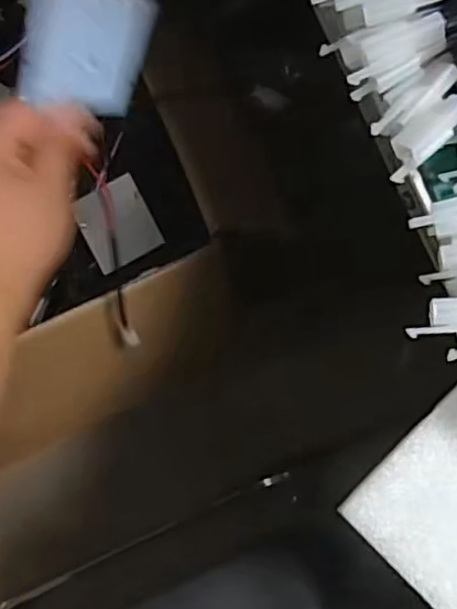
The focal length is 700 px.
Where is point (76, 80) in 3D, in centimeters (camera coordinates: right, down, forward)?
(-8.5, -12.5, 39.1)

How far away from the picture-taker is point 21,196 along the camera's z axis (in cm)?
38.2

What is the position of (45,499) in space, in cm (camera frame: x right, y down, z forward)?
(-26.1, 27.8, 98.2)

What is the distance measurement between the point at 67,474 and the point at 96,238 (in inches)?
19.48

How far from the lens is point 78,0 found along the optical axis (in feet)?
1.183

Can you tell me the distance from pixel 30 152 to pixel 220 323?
30.0 centimetres

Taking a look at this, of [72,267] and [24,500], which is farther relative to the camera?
[24,500]

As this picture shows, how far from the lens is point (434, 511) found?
0.846 ft

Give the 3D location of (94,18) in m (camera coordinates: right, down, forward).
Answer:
(-0.071, -0.152, 0.372)

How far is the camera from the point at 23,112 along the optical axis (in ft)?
1.257

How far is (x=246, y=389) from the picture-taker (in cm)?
104.7

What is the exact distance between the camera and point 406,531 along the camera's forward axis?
256 millimetres

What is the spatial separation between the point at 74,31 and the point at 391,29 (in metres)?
0.185

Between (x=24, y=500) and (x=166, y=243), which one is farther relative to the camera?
(x=24, y=500)

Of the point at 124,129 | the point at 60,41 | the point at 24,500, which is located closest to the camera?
the point at 60,41

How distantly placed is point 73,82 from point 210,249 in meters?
0.204

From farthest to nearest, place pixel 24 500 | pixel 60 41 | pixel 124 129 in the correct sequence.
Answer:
pixel 24 500 > pixel 124 129 > pixel 60 41

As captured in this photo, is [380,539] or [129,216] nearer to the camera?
[380,539]

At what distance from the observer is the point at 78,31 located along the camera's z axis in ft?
1.222

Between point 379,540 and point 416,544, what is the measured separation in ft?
0.044

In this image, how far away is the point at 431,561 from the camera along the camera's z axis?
0.255 meters

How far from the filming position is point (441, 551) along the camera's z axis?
25.6 centimetres

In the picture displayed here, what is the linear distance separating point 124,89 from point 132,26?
3.7cm
